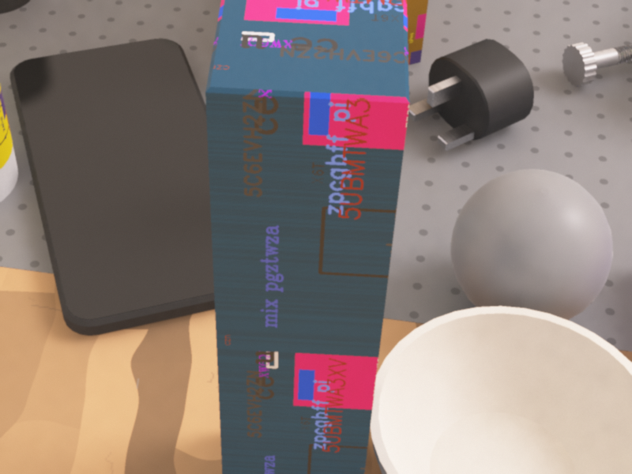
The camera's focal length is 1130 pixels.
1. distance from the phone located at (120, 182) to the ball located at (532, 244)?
17cm.
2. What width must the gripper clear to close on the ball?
6cm.
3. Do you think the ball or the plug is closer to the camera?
The ball.
